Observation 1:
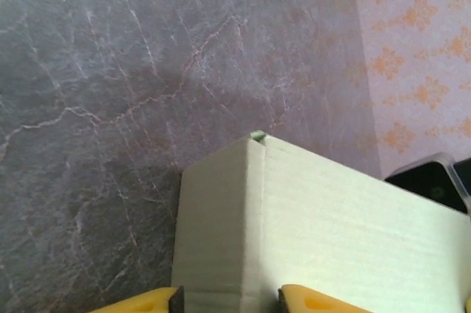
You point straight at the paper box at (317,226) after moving 2.8 cm right and 1.0 cm up.
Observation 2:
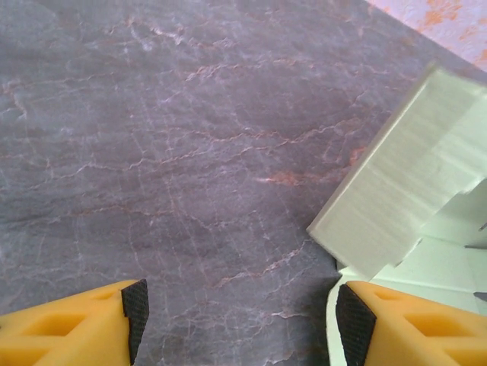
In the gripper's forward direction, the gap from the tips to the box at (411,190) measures 5.1 cm.
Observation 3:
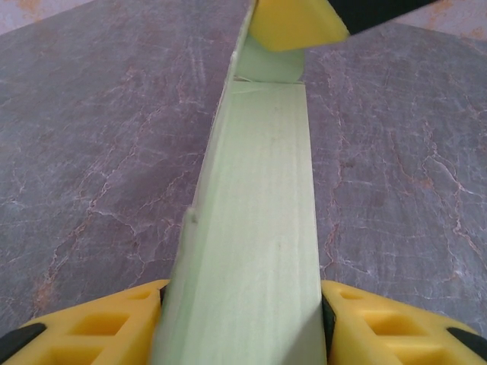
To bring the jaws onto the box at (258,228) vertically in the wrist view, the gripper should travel 2.1 cm up.
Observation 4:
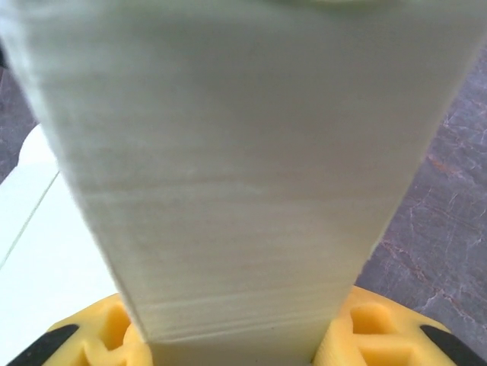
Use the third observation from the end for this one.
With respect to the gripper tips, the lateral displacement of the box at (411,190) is 7.5 cm right.
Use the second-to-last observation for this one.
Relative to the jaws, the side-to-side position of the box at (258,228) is 0.4 cm right.
